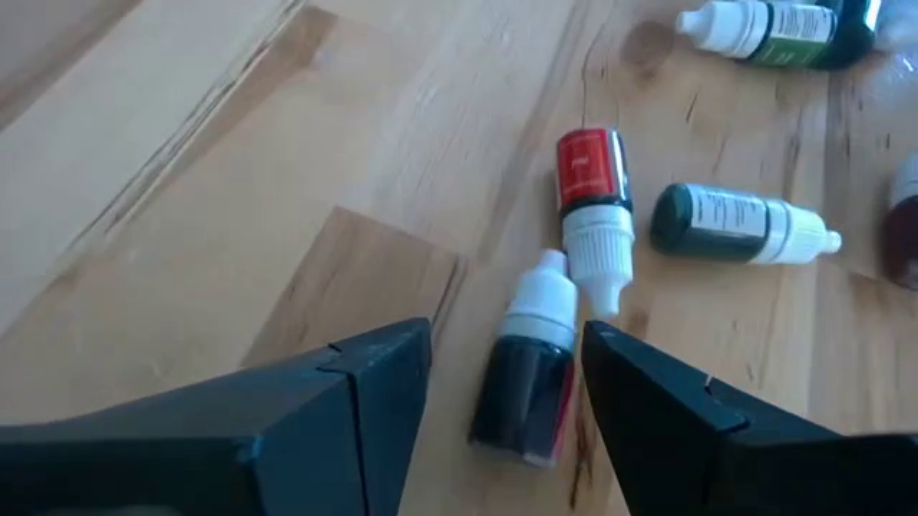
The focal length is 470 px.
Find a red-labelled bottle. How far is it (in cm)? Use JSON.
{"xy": [594, 194], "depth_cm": 11.5}
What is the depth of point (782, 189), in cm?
14.4
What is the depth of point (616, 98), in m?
0.151
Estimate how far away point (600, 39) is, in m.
0.161
